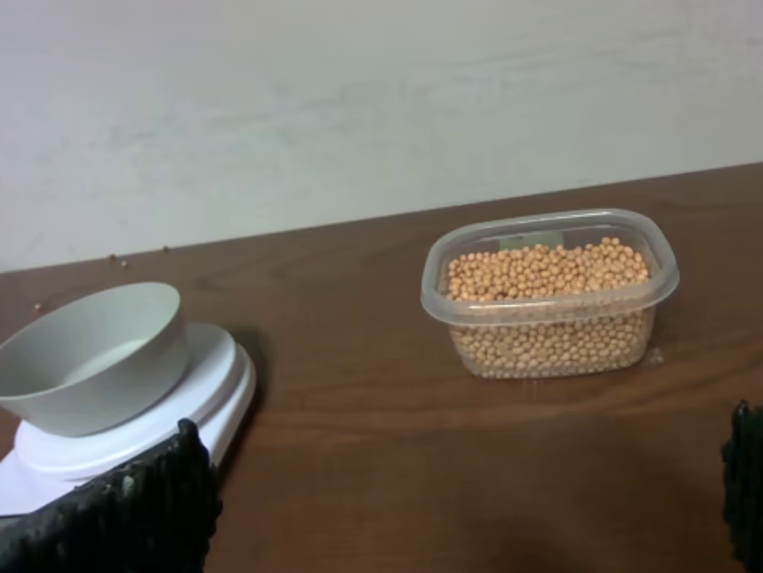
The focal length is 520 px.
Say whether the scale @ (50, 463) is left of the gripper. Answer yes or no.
Yes.
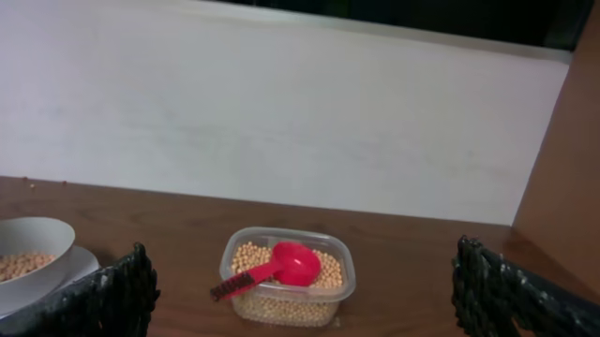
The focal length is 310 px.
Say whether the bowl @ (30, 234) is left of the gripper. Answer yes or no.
Yes.
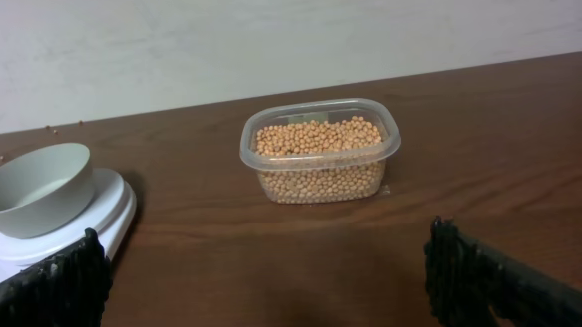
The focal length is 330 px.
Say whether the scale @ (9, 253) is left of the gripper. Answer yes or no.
Yes.
